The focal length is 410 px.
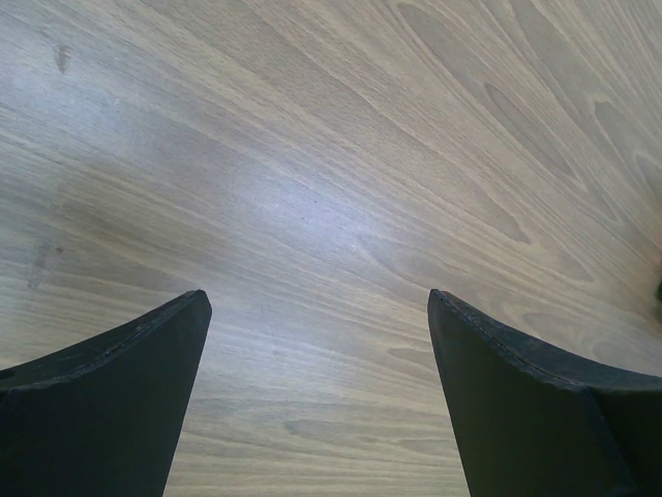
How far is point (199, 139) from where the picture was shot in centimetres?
21.0

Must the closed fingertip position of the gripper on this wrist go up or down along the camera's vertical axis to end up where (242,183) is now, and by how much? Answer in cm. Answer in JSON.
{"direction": "up", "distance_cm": 5.6}

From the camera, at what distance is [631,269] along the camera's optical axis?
0.484 metres

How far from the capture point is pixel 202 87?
0.676 ft

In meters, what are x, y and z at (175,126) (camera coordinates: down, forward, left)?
(-0.064, 0.203, 0.080)

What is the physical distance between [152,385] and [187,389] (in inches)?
1.09

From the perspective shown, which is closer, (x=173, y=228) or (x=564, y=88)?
(x=173, y=228)

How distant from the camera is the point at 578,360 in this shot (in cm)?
8.3

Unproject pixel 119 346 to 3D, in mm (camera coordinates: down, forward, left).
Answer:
(21, 93, 49)

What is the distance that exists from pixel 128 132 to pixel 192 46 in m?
0.054

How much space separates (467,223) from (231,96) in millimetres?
203

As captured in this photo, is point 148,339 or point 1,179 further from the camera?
point 1,179

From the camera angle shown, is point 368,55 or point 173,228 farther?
point 368,55

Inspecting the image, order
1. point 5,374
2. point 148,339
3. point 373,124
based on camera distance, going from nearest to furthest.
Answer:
point 5,374
point 148,339
point 373,124

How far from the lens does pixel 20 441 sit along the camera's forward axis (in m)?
0.062

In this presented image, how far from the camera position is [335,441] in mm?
296

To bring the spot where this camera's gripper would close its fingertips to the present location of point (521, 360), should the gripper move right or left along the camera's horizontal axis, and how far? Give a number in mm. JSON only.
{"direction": "right", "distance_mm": 44}

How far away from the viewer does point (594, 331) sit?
1.529ft

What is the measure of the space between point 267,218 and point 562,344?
367 millimetres

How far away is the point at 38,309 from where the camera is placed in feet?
0.618

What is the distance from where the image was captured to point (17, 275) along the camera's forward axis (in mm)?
182

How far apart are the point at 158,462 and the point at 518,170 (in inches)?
13.25

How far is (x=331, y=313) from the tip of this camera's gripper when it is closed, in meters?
0.126

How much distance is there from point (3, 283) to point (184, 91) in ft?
0.400

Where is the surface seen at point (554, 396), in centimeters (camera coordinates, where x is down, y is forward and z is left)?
(2.4, 6.7, -3.7)

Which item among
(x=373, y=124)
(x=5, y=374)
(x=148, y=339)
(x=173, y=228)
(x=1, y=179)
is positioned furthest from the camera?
(x=373, y=124)

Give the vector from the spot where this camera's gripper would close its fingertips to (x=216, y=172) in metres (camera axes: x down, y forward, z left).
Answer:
(-0.060, 0.068, 0.057)
